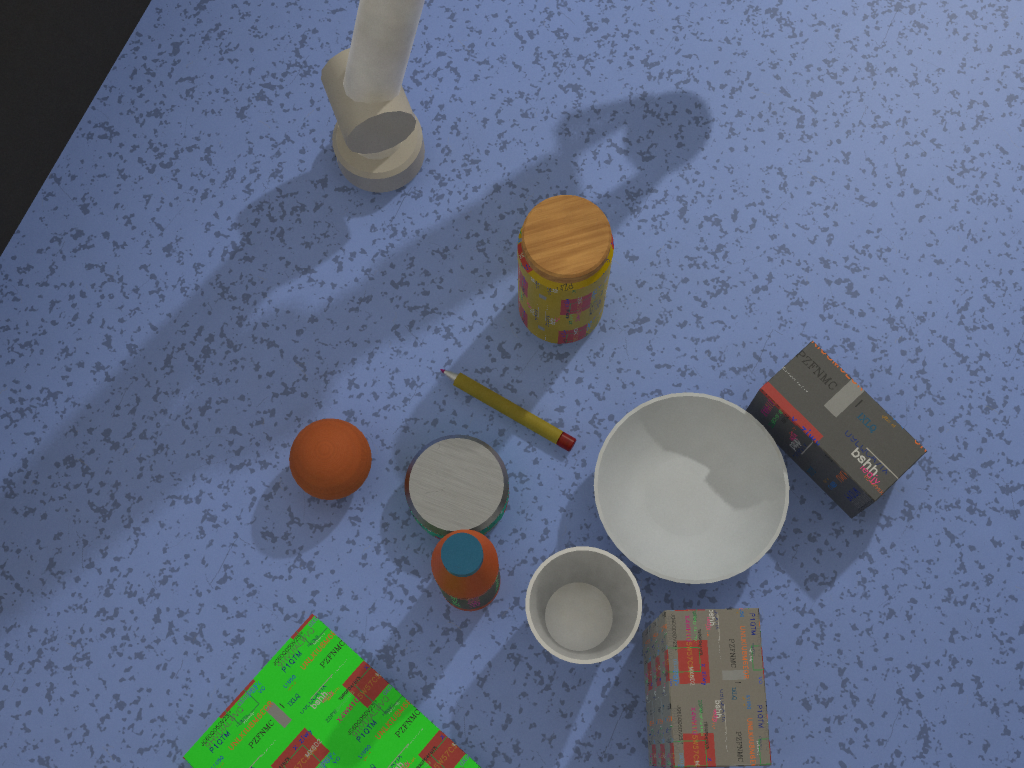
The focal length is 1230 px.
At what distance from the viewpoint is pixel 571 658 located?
2.975 ft

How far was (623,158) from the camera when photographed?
1120mm

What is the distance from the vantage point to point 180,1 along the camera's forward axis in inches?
46.10

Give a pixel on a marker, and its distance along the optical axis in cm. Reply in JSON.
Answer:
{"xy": [511, 410], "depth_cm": 103.9}

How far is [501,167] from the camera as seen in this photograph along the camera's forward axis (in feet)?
3.67

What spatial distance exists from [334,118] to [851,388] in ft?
1.71

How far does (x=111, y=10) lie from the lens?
111.3 centimetres

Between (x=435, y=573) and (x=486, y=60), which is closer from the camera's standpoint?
(x=435, y=573)

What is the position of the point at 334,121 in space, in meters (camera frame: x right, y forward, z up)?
(-0.163, 1.133, 0.241)

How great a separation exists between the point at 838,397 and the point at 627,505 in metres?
0.19

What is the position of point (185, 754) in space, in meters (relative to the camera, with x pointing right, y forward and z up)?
(-0.254, 0.959, -0.288)

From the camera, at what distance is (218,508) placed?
1.03m

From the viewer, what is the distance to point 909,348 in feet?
3.49

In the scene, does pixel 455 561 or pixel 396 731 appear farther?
pixel 396 731

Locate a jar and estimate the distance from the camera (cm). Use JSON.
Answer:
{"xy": [563, 268], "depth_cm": 92.4}

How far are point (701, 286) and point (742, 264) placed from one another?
0.04 m

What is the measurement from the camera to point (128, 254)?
109.7 cm

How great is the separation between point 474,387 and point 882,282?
14.60 inches

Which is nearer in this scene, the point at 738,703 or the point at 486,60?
the point at 738,703
